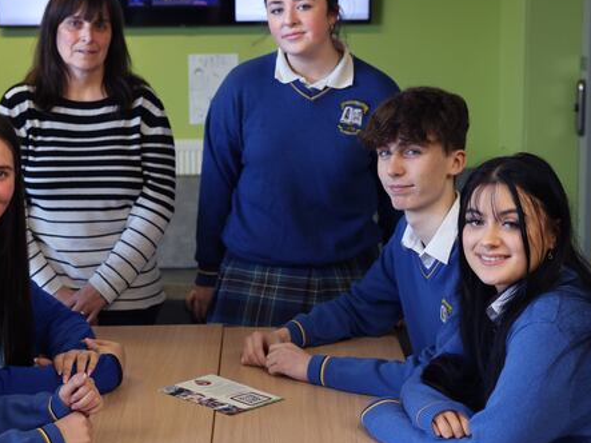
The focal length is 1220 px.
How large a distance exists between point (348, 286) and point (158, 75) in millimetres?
2586

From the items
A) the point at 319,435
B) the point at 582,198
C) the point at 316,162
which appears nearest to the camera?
the point at 319,435

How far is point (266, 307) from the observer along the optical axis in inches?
122

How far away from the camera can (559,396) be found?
6.80ft

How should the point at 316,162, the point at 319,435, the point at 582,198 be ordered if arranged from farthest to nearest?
the point at 582,198, the point at 316,162, the point at 319,435

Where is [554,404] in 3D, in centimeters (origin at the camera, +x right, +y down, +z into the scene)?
(43, 30, 207)

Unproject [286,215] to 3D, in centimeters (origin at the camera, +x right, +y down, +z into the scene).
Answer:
(-2, -2, 307)

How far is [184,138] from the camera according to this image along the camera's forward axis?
18.1ft

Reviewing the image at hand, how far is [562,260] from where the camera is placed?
220cm

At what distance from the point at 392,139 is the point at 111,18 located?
2.85 ft

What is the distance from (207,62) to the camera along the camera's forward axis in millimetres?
5423

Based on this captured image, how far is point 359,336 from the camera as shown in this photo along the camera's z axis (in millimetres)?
2914

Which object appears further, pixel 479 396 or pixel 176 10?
pixel 176 10

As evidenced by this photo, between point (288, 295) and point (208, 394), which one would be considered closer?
point (208, 394)

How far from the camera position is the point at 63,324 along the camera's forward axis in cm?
272

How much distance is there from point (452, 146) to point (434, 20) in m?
2.91

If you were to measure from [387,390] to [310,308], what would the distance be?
62 cm

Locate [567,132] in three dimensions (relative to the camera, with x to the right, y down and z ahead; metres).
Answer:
(1.13, -0.37, 5.14)

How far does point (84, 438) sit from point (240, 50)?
345 centimetres

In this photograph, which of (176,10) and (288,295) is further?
(176,10)

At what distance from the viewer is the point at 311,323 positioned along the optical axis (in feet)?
9.34

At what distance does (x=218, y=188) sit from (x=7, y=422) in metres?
1.07

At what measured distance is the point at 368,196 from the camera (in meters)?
3.12
